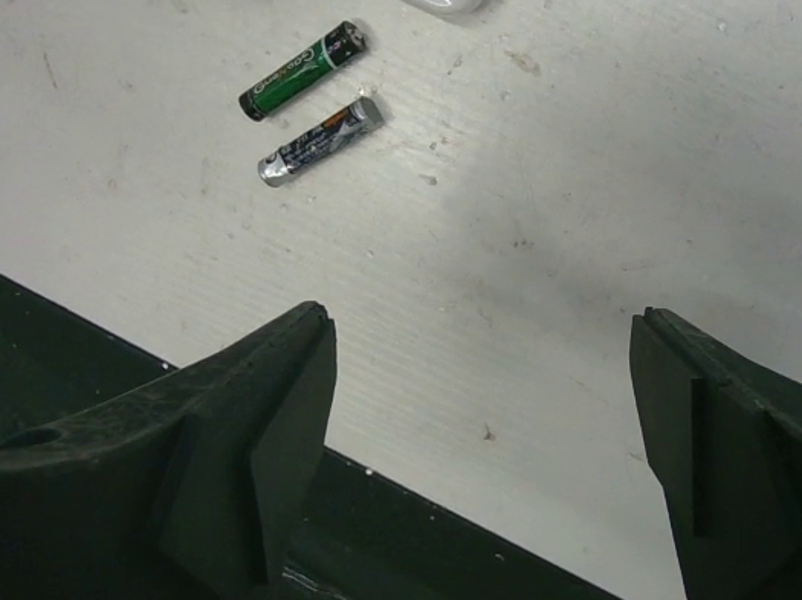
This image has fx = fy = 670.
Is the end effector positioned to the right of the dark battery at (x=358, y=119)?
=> yes
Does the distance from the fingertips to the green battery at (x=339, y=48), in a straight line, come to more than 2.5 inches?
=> yes
